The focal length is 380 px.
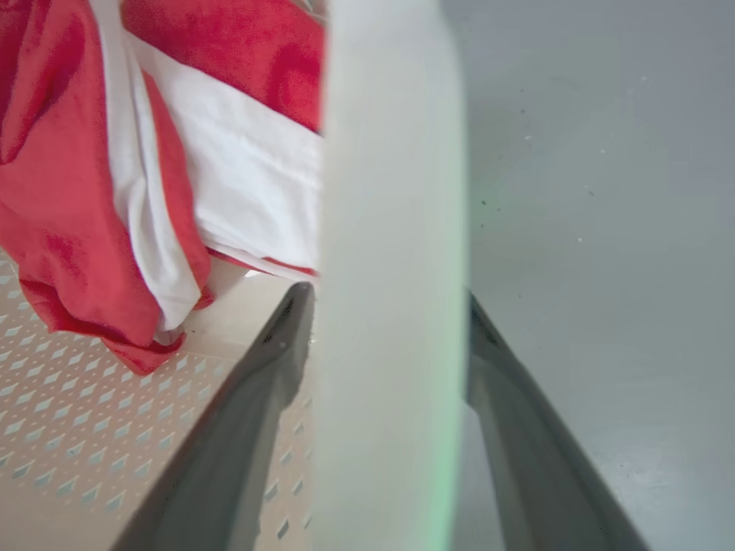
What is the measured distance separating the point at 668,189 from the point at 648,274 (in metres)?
0.05

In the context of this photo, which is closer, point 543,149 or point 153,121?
point 153,121

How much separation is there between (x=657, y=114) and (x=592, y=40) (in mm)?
48

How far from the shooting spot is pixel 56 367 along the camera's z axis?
221 millimetres

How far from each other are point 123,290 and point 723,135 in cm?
30.6

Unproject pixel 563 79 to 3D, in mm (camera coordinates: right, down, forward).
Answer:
(96, -96, 181)

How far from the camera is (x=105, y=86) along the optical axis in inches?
5.57

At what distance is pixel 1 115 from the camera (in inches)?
6.46

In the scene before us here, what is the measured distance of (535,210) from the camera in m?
0.20

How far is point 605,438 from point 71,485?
29.2cm

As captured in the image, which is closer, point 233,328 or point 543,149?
point 543,149

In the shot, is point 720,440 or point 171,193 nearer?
point 171,193

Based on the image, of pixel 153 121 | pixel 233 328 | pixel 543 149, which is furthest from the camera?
pixel 233 328

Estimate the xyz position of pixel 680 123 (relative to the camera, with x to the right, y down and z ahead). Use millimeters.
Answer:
(152, -74, 177)

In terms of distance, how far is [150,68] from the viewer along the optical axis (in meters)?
0.15

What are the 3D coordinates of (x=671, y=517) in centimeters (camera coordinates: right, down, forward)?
(18.8, 15.0, 22.4)

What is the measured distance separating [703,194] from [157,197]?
0.866 ft

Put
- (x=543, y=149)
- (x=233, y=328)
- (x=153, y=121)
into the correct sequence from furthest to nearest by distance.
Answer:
(x=233, y=328) > (x=543, y=149) > (x=153, y=121)

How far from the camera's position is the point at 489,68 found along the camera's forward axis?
0.609 ft

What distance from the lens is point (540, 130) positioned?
19.1 centimetres

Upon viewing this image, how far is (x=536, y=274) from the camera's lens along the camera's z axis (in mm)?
215

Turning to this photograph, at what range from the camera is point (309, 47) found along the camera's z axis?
0.550 ft

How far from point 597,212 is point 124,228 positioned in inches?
9.30
